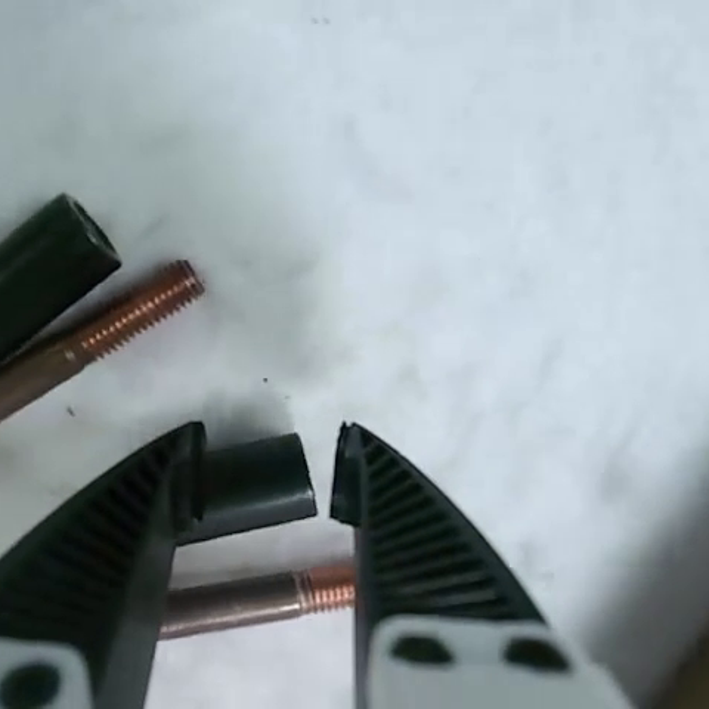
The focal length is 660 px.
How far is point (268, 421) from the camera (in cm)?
14.2
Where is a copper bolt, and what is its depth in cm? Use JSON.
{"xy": [250, 598], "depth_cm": 13.9}
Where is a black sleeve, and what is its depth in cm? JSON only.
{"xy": [257, 485], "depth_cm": 12.8}
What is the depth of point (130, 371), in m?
0.14
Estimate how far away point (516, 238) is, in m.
0.14
